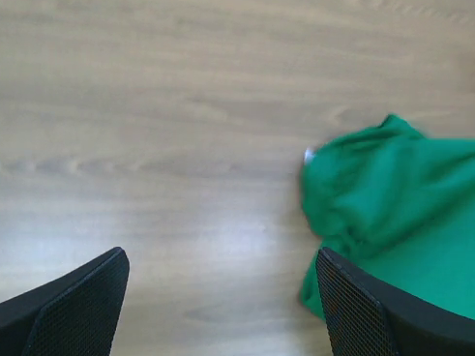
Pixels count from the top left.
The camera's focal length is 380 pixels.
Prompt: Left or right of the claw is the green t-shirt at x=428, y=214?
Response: Right.

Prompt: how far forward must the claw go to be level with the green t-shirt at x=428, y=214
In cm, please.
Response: 15.5 centimeters.

